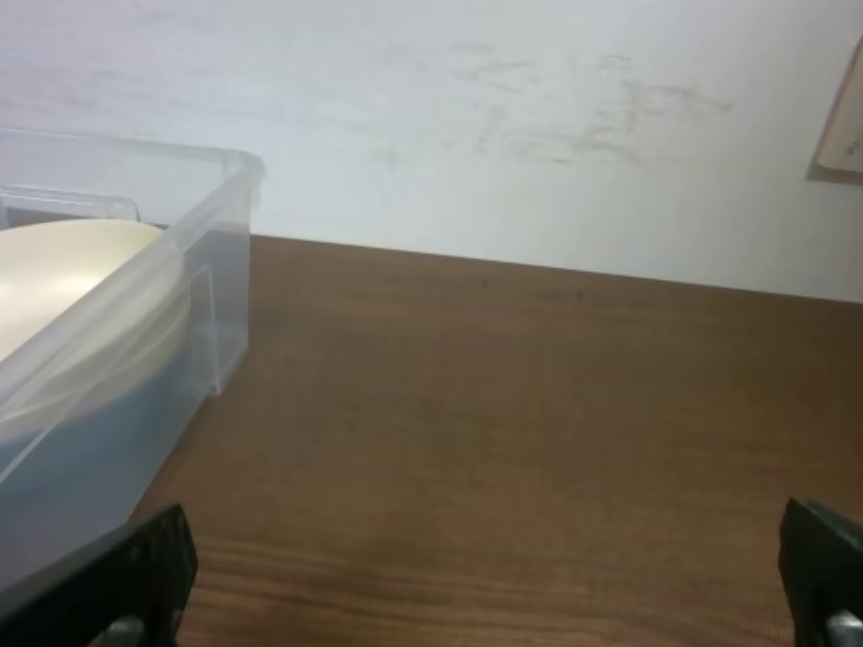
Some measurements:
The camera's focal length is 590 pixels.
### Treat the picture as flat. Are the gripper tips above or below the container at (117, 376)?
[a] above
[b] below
b

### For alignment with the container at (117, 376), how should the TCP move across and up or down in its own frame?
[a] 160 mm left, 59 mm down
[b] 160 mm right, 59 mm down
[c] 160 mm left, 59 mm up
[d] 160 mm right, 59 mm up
a

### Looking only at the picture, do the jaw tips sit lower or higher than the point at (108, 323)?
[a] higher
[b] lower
b

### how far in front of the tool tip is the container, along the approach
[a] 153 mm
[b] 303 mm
a

